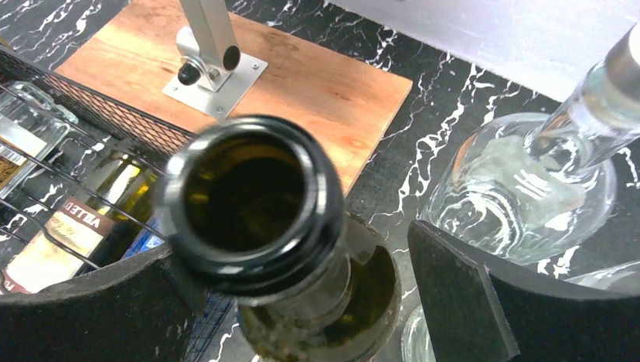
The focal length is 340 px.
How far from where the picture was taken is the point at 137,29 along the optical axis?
478 millimetres

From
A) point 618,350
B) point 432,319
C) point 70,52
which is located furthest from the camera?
point 70,52

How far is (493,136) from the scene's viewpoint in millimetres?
207

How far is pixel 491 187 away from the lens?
207 mm

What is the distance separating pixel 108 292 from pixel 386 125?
0.341m

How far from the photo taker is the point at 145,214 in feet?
1.024

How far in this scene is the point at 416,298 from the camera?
0.311 m

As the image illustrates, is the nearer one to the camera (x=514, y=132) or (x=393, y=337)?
(x=514, y=132)

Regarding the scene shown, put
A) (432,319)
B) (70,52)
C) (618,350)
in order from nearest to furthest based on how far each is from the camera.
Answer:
(618,350), (432,319), (70,52)

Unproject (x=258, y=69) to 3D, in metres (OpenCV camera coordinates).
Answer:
(-0.078, -0.141, 0.423)

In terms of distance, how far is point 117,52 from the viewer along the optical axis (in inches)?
18.18

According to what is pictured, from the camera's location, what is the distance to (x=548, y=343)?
2.37 inches

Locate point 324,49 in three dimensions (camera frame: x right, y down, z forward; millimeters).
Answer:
(5, -169, 433)

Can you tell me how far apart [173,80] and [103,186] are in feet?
0.610

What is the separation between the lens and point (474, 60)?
0.418m

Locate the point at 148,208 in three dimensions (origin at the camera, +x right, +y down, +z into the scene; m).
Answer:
(-0.163, 0.026, 0.314)

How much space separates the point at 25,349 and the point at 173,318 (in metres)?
0.049

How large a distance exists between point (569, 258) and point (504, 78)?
218 millimetres

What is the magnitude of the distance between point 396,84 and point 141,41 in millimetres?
359

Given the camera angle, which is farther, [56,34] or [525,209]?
[56,34]

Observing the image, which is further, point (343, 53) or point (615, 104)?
point (343, 53)

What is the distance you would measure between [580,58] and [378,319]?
1.248ft

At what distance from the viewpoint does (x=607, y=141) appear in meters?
0.143
